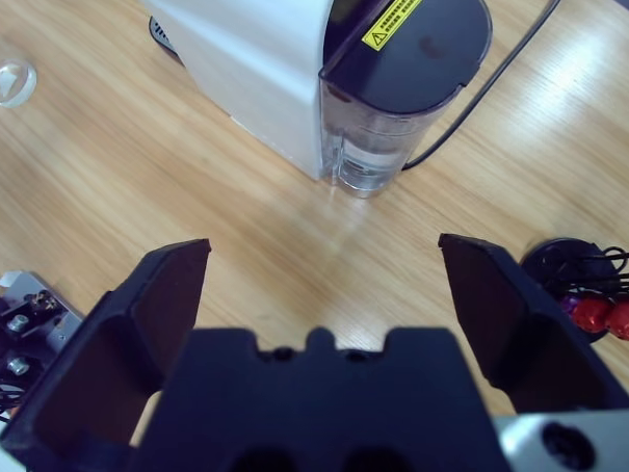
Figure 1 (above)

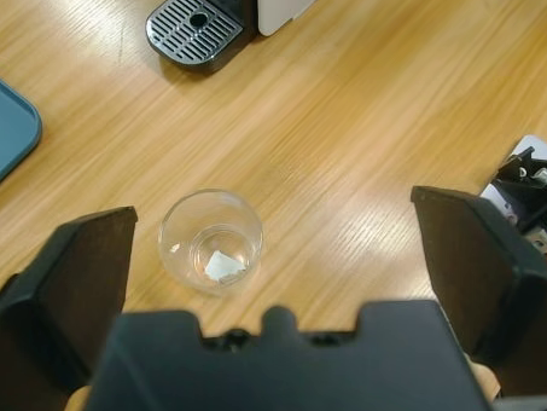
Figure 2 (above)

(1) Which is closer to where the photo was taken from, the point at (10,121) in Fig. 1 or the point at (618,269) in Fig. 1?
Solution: the point at (618,269) in Fig. 1
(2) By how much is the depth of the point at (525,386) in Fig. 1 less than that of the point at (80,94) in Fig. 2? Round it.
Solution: 30 centimetres
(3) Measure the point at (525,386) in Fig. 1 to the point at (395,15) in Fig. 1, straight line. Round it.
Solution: 20 centimetres
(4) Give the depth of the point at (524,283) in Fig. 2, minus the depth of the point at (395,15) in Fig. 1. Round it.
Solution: -11 centimetres
